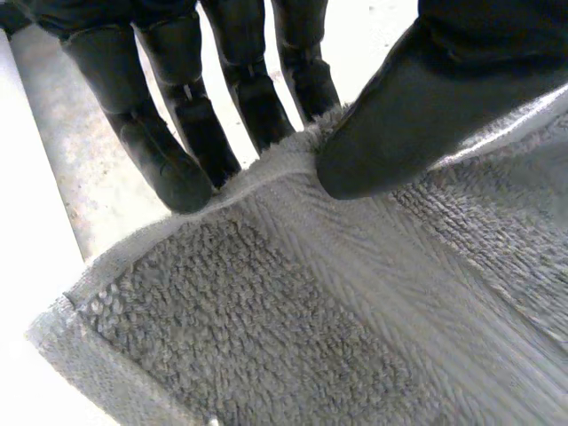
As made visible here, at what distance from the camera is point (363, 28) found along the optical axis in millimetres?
847

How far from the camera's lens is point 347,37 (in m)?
0.859
